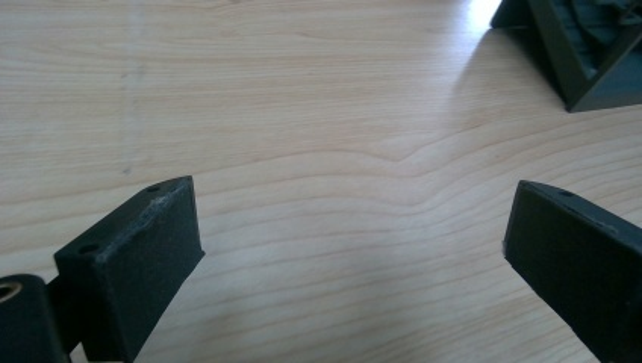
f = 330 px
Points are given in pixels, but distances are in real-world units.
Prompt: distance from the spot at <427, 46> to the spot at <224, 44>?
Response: The spot at <427, 46> and the spot at <224, 44> sit about 132 mm from each other.

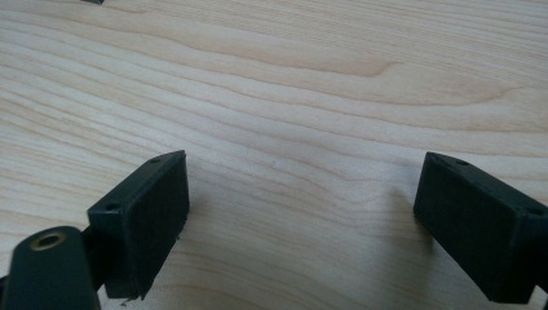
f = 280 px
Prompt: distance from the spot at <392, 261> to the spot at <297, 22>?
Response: The spot at <392, 261> and the spot at <297, 22> sit about 121 mm from each other.

